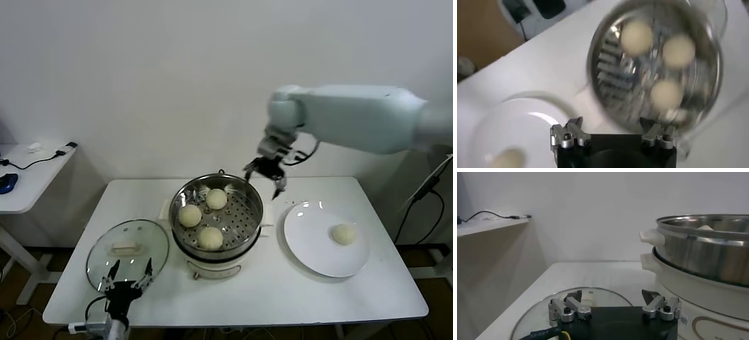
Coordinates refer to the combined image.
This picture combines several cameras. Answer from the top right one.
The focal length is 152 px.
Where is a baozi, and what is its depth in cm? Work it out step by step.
Pixel: (637, 37)
Endpoints: (636, 19), (636, 55)
Size in the image = 55 - 19 = 36 px
Physical size: about 8.1 cm
Depth = focal length * physical size / size in the image = 152 * 8.1 / 36 = 34.2 cm
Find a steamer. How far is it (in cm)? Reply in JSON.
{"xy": [603, 82], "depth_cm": 35.0}
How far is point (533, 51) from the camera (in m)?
0.47
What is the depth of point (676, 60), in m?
0.35
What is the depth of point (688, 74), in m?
0.36
